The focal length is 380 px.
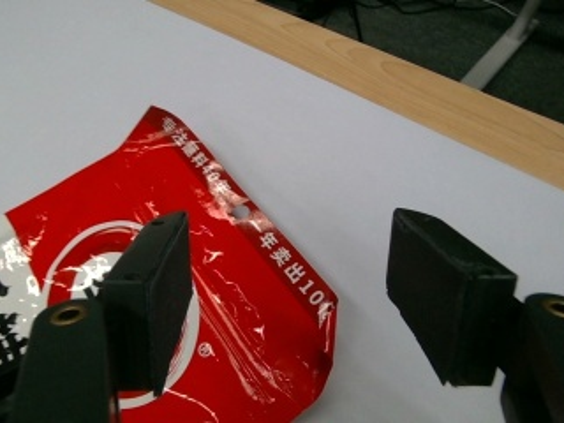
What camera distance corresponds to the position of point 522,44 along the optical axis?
1.371 metres

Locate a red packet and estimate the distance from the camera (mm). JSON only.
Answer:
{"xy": [238, 307], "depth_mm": 154}

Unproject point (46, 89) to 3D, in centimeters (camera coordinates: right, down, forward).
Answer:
(-15.6, -8.1, 24.3)

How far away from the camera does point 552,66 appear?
4.303 ft

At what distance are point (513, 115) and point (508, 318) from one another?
0.766 feet

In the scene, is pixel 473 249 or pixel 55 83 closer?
pixel 473 249

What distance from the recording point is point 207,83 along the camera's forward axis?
247 mm

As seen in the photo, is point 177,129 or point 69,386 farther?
point 177,129

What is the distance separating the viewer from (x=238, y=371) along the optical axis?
144 mm

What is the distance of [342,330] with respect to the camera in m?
0.163

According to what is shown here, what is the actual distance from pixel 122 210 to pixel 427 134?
172 mm

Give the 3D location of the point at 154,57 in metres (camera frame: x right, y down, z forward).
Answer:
(-0.089, -0.108, 0.262)

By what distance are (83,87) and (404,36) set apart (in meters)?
1.404

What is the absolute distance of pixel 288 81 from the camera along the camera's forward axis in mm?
248

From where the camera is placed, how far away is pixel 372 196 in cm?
20.1

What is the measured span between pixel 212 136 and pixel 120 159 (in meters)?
0.053

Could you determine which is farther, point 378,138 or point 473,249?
point 378,138

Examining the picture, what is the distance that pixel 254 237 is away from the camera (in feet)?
0.548
